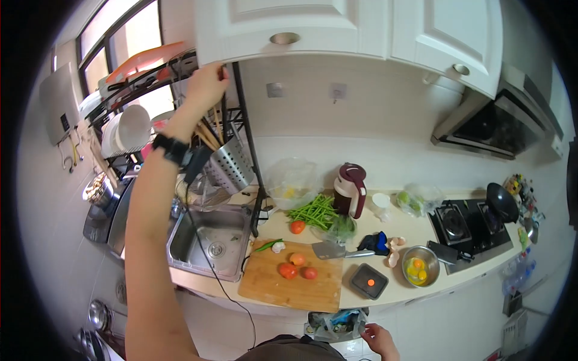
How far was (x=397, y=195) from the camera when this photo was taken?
869 mm

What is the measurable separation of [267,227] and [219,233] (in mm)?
382

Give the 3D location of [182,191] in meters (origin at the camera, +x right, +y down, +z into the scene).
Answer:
(-0.663, 0.038, 0.893)

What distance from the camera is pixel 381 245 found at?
721 millimetres

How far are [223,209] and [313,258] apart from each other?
55.9 cm

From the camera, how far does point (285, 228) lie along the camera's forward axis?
82.2 centimetres

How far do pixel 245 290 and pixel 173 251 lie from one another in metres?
0.552

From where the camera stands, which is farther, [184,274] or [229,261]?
[229,261]

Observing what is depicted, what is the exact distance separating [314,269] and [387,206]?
50.0cm

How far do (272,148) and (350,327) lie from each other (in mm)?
936

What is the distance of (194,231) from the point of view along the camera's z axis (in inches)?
37.79

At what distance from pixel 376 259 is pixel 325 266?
0.217m

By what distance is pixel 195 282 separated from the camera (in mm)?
658

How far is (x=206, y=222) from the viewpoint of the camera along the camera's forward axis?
983 millimetres

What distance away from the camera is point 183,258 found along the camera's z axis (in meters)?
0.855

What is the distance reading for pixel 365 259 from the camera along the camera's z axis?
0.679 metres

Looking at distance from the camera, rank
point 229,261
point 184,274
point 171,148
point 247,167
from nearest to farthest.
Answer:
point 171,148
point 247,167
point 184,274
point 229,261

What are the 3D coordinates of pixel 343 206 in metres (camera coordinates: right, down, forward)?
(0.194, 0.098, 0.817)

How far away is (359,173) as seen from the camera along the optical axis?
2.429 feet

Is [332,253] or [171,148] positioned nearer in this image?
[171,148]

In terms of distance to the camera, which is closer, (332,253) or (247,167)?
(247,167)

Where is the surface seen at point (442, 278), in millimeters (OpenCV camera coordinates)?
(645, 426, 575)

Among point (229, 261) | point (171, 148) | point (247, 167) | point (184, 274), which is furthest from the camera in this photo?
point (229, 261)
